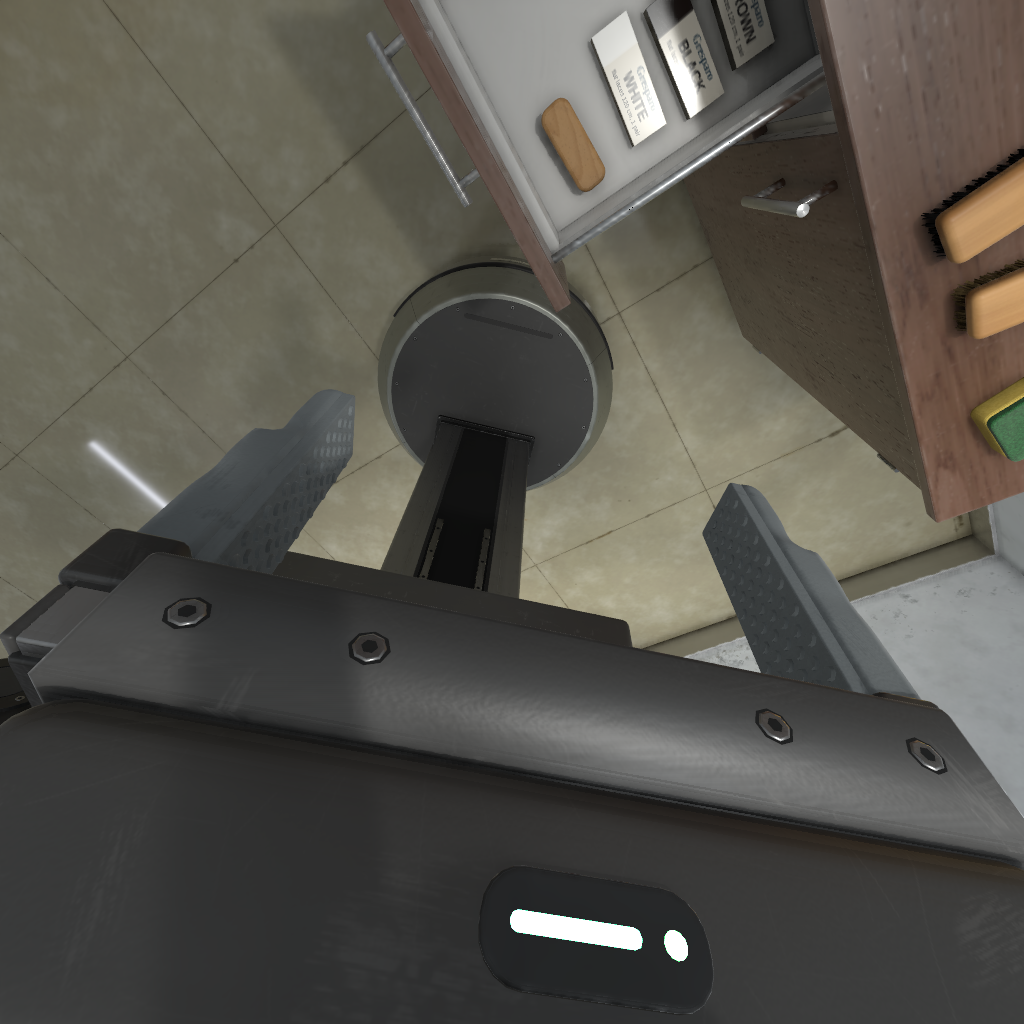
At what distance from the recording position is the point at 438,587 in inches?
18.08

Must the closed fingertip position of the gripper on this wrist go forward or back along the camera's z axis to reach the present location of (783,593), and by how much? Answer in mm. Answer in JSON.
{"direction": "back", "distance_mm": 37}

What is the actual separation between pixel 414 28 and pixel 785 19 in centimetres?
41.1

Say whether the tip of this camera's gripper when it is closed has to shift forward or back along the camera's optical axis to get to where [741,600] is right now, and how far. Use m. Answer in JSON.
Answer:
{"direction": "back", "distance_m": 0.022}

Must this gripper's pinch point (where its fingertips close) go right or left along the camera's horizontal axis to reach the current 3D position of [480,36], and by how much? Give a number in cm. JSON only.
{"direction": "left", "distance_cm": 4.3}

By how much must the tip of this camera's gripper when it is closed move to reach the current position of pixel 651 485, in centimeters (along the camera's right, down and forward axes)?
(41.4, -6.7, 138.1)

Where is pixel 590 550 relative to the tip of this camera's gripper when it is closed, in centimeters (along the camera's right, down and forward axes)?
(25.3, 14.1, 153.3)

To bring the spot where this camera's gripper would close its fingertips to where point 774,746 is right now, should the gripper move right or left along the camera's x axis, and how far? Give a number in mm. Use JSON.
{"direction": "right", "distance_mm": 23}

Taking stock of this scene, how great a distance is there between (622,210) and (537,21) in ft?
0.797

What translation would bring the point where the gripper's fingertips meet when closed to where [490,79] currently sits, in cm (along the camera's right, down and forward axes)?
(-3.3, -47.7, 42.2)

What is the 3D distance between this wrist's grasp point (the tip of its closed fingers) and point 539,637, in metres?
0.091

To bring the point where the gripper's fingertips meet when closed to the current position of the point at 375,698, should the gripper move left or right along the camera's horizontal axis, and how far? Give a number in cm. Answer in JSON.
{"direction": "left", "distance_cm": 2.3}

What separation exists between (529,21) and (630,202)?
244 mm

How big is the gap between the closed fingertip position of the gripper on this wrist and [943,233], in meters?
0.478

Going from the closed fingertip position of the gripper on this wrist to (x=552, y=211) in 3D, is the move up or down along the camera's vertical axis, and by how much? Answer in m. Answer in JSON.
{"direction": "up", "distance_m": 0.368}

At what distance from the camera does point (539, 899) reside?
0.135 ft

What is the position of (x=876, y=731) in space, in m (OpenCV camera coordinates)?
(0.047, 0.029, 0.066)

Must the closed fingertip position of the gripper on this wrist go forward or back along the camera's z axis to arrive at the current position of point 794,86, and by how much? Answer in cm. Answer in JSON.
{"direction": "forward", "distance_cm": 32.2}

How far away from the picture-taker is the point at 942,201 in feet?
1.388

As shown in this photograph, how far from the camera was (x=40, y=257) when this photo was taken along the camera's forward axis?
1268mm
